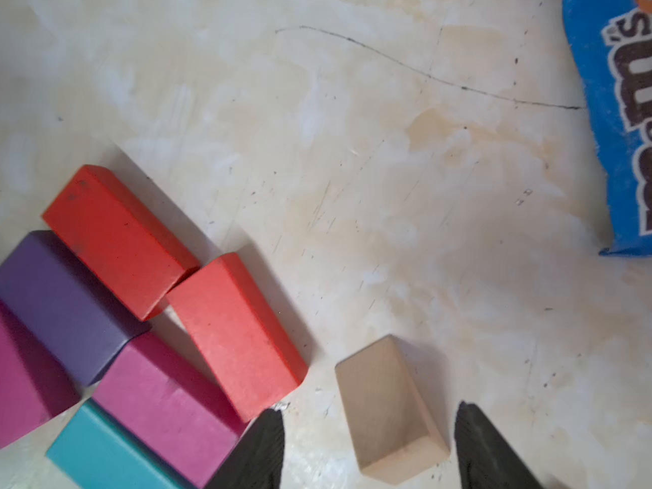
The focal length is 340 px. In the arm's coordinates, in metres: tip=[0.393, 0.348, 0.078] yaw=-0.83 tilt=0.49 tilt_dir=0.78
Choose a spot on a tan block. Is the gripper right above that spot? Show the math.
Tan block: pixel (390, 413)
Where the gripper would land: (372, 361)
Error right in the image ~ 0.007 m
Error up in the image ~ -0.015 m
Image right, in the arm's axes = (cos(yaw), sin(yaw)) = (cos(-0.83), sin(-0.83)) = (0.675, -0.738)
Image up, in the arm's axes = (-sin(yaw), cos(yaw)) = (0.738, 0.675)
Move = error right * image right + error up * image up = 0.007 * (0.675, -0.738) + (-0.015) * (0.738, 0.675) = (-0.006, -0.015) m
Goal = tip + move = (0.393, 0.348) + (-0.006, -0.015) = (0.387, 0.333) m
Distance to move = sqrt((-0.006)**2 + (-0.015)**2) = 0.016 m
Lined up (within 0.02 m)? 0.016 < 0.02, so yes
